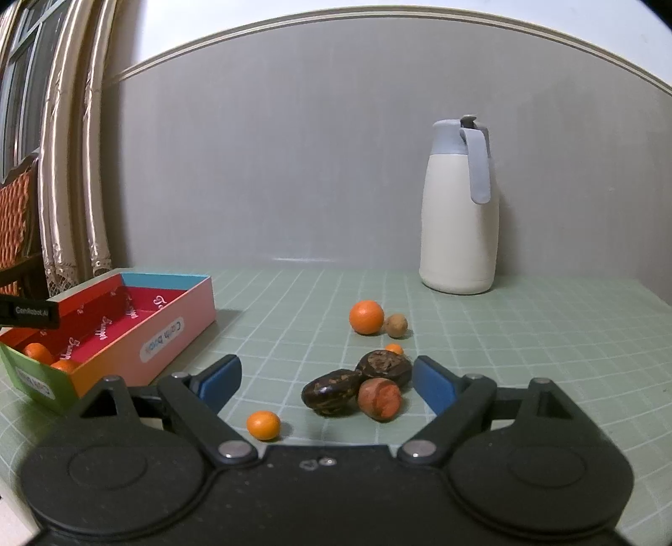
Question: Where in the image do you see a tan round fruit, and how far from the camera (in cm)?
Answer: column 396, row 325, 33.1 centimetres

Question: Compare the depth of the reddish fruit @ column 379, row 398 and the spot at pixel column 149, row 45; which is closer to the camera? Use a full sentence.
Answer: Between the reddish fruit @ column 379, row 398 and the spot at pixel column 149, row 45, the one closer to the camera is the reddish fruit @ column 379, row 398.

Question: Measure the straight-line distance from the spot at pixel column 533, row 163 to the spot at pixel column 279, row 47. Use cm. Use a full sentence.
Answer: The real-world distance between the spot at pixel column 533, row 163 and the spot at pixel column 279, row 47 is approximately 57.1 centimetres.

Question: Give the pixel coordinates of the table.
Answer: column 524, row 336

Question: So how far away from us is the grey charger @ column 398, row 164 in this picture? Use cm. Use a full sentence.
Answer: I'd need a view that shows the grey charger, and this one doesn't.

Question: Where in the image do you see a white jug, and how far from the camera (in cm)?
Answer: column 460, row 214, 42.1 centimetres

